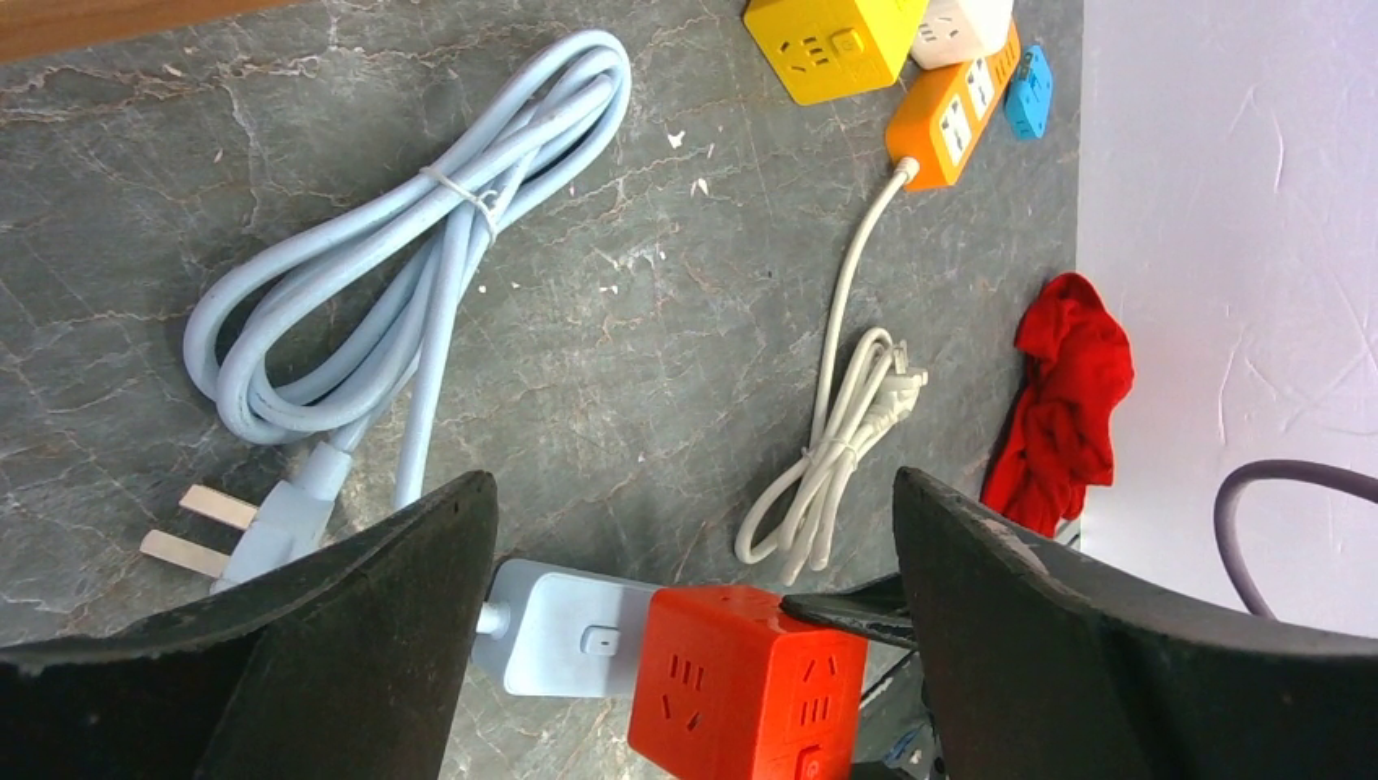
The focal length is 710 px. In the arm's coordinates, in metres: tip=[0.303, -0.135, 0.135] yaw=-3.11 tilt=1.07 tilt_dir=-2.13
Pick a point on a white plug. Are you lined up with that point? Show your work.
White plug: at (561, 621)
Going straight down, the gripper lands at: (424, 430)
Error right in the image ~ 0.037 m
Error up in the image ~ -0.070 m
Image right, in the arm's axes = (cos(yaw), sin(yaw)) = (cos(-3.11), sin(-3.11)) = (-1.000, -0.032)
Image up, in the arm's axes = (-sin(yaw), cos(yaw)) = (0.032, -1.000)
Move = error right * image right + error up * image up = 0.037 * (-1.000, -0.032) + (-0.070) * (0.032, -1.000) = (-0.039, 0.069) m
Target = tip + move = (0.303, -0.135) + (-0.039, 0.069) = (0.264, -0.066) m
Length of the move = sqrt((-0.039)**2 + 0.069**2) = 0.079 m
Lined up (within 0.02 m)? 0.079 >= 0.02, so no
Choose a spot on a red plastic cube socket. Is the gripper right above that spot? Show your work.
Red plastic cube socket: at (748, 675)
Going straight down, the gripper lands at: (424, 430)
Error right in the image ~ 0.059 m
Error up in the image ~ -0.075 m
Image right, in the arm's axes = (cos(yaw), sin(yaw)) = (cos(-3.11), sin(-3.11)) = (-1.000, -0.032)
Image up, in the arm's axes = (-sin(yaw), cos(yaw)) = (0.032, -1.000)
Move = error right * image right + error up * image up = 0.059 * (-1.000, -0.032) + (-0.075) * (0.032, -1.000) = (-0.061, 0.073) m
Target = tip + move = (0.303, -0.135) + (-0.061, 0.073) = (0.242, -0.062) m
Length of the move = sqrt((-0.061)**2 + 0.073**2) = 0.095 m
Lined up (within 0.02 m)? 0.095 >= 0.02, so no
